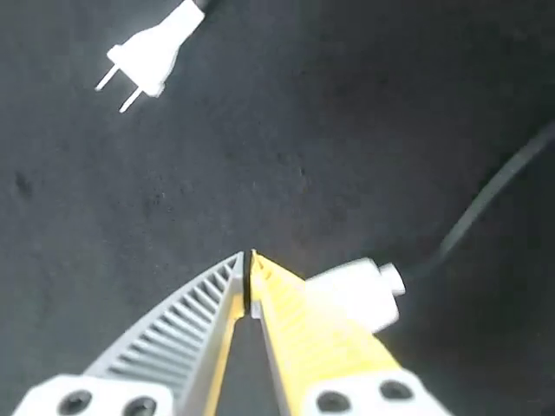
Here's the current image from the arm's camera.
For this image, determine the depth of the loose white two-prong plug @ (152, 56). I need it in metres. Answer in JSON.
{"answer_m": 0.165}
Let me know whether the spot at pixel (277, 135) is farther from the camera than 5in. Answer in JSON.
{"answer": true}
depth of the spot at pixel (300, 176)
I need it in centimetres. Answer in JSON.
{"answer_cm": 19.2}
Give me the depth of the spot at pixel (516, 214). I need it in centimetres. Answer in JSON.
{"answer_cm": 19.6}
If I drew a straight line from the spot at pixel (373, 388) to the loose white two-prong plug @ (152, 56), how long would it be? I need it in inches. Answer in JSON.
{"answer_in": 5.8}
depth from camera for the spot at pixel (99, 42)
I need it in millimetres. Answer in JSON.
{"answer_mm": 173}
